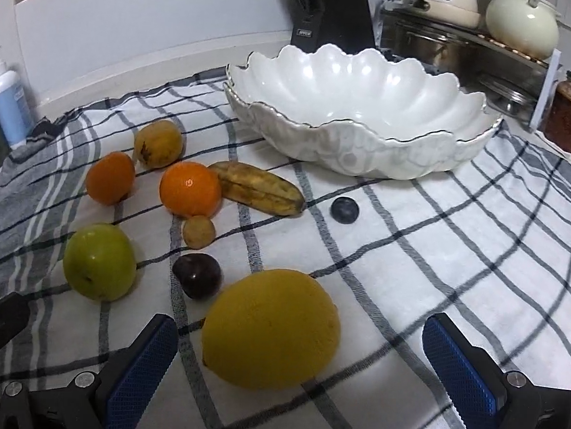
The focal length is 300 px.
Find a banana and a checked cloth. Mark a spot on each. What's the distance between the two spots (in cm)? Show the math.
Banana: pixel (248, 185), depth ≈ 20.9 cm
Checked cloth: pixel (508, 243), depth ≈ 20.7 cm
Difference in the image plane ≈ 21.8 cm
Depth difference = 20.9 − 20.7 = 0.2 cm
Straight-line distance = √(difference in the image plane² + depth difference²) = √(21.8² + 0.2²) = 21.8 cm
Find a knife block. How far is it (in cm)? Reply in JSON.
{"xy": [339, 21], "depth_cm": 43.8}
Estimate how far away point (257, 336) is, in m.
0.11
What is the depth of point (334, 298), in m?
0.17
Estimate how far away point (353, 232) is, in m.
0.21
